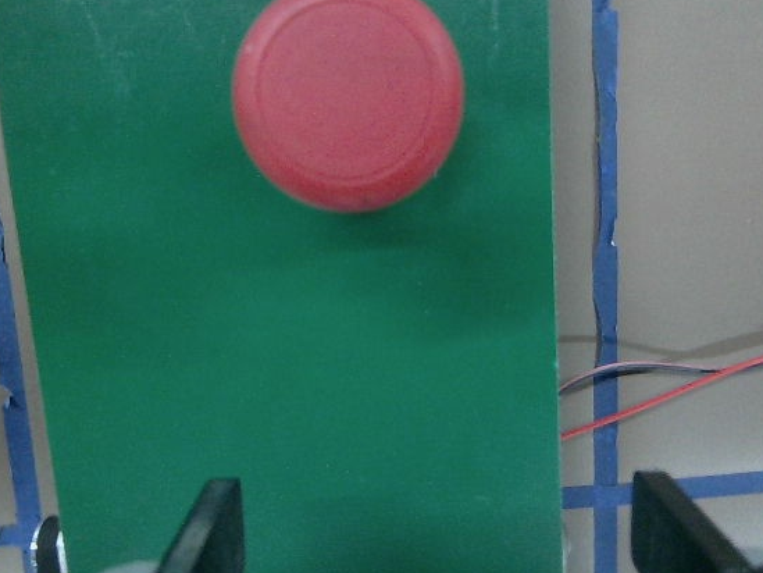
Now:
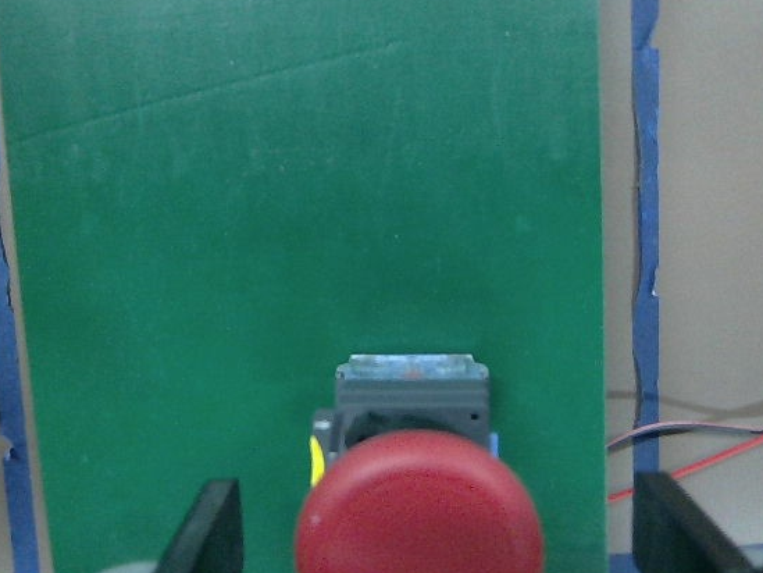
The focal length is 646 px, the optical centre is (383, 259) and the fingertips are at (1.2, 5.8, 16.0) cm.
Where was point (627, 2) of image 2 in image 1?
out of view
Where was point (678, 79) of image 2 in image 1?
[637, 41]
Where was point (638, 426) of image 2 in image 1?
[598, 366]
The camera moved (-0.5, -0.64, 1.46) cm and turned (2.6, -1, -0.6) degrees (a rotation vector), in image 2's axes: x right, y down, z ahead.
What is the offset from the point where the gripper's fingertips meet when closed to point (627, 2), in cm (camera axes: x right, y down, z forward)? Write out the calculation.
Same point in image 1: out of view, so can't triangulate
Depth by eye ≈ 22.9 cm
Right of the camera = (x - centre x) · depth / focal length = (627 - 383) · 22.9 / 646 = 8.6 cm
Down from the camera = (y - centre y) · depth / focal length = (2 - 259) · 22.9 / 646 = -9.1 cm
Offset = (right, down, depth) - fingertips = (8.6, -9.1, 22.9) - (1.2, 5.8, 16.0) = (7.4, -14.9, 6.9) cm
Would the fingertips close on that exact spot? no
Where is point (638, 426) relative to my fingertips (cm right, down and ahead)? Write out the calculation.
Same point in image 1: (598, 366)
Lens distortion: small
With the camera's turn undone = (598, 366) rotated by (-2.6, 1, 0.6) degrees = (611, 399)
Disparity in x = 611 - 638 = -27 px
Pixels from centre = 611 - 383 = 228 px
Depth = (focal length · move right - pixels from centre · move ahead) / disparity = (646 · (-0.5) - 228 · 1.46) / (-27) = (-323 - 332.88) / (-27) = -655.88 / (-27) = 24.3 cm
Right of the camera = (x - centre x) · depth / focal length = (638 - 383) · 24.3 / 646 = 9.6 cm
Down from the camera = (y - centre y) · depth / focal length = (426 - 259) · 24.3 / 646 = 6.3 cm
Offset = (right, down, depth) - fingertips = (9.6, 6.3, 24.3) - (1.2, 5.8, 16.0) = (8.4, 0.5, 8.3) cm
Would the fingertips close on that exact spot? no
